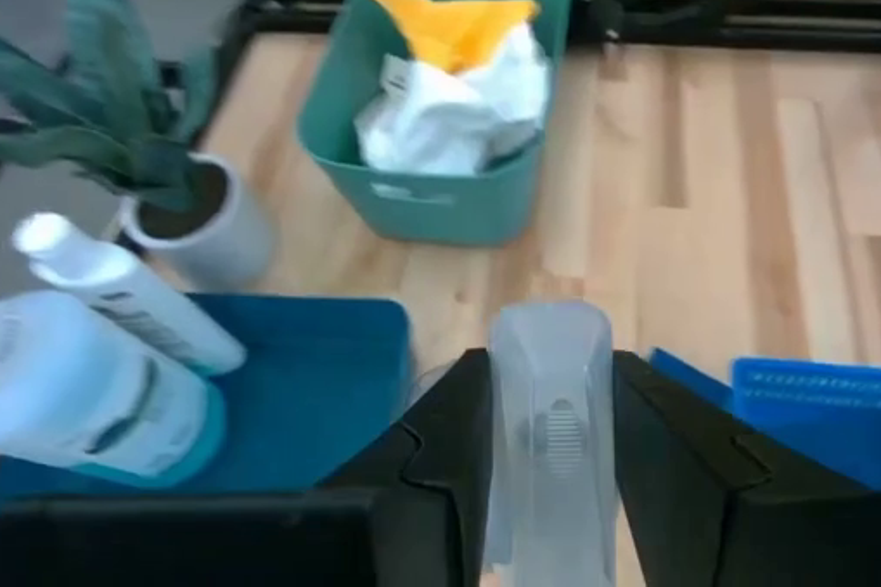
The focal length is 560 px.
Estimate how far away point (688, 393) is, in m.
0.084
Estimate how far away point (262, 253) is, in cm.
49.0
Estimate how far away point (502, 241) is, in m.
0.488
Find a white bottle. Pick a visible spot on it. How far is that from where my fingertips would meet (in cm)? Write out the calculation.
Where the fingertips would meet: pixel (555, 378), depth ≈ 11.0 cm
White bottle: pixel (82, 265), depth ≈ 31.9 cm
Ahead = object depth - fingertip depth = 31.9 - 11.0 = 20.9 cm
Right of the fingertips ≈ -25.3 cm
Down from the fingertips ≈ -2.8 cm
Straight-line distance = √(ahead² + right² + down²) = √(20.9² + (-25.3)² + (-2.8)²) = 32.9 cm
